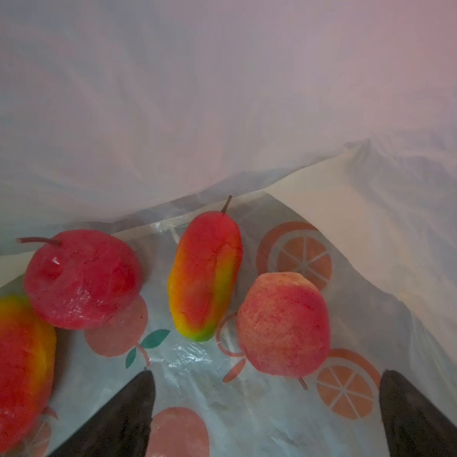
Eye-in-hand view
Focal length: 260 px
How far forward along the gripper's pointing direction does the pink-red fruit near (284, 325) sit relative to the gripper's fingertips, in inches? ~1.9 inches.
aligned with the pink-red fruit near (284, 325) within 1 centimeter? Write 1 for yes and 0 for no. 0
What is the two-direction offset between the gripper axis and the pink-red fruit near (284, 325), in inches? Right 0.4 inches / down 0.9 inches.
